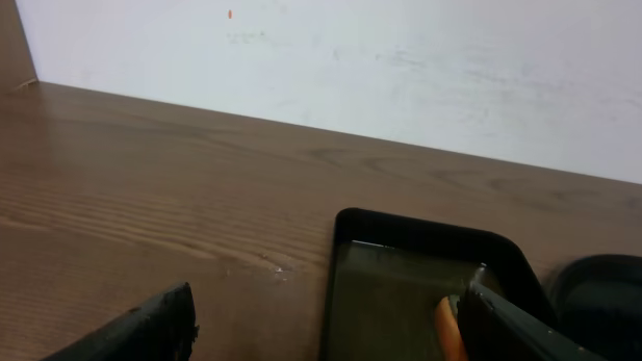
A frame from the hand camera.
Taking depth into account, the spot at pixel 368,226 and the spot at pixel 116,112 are 46 centimetres apart.
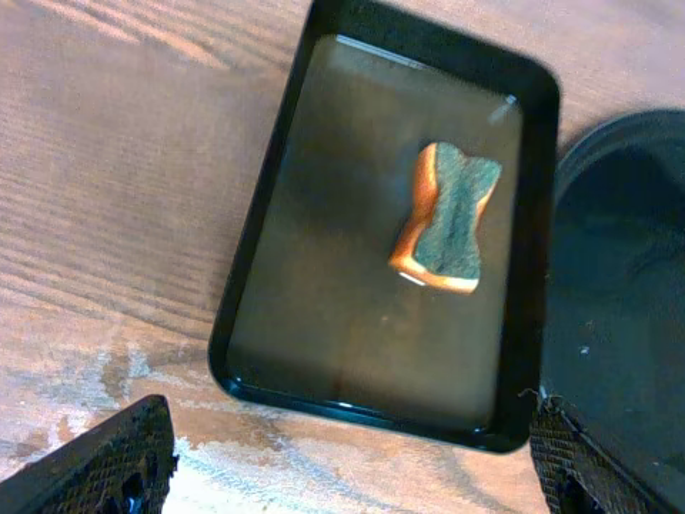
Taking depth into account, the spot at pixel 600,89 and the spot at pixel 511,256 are 19 centimetres apart.
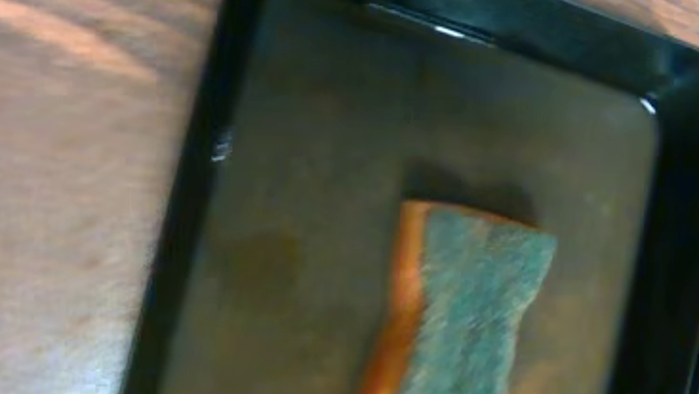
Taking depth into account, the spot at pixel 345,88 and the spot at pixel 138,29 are 7 centimetres apart.
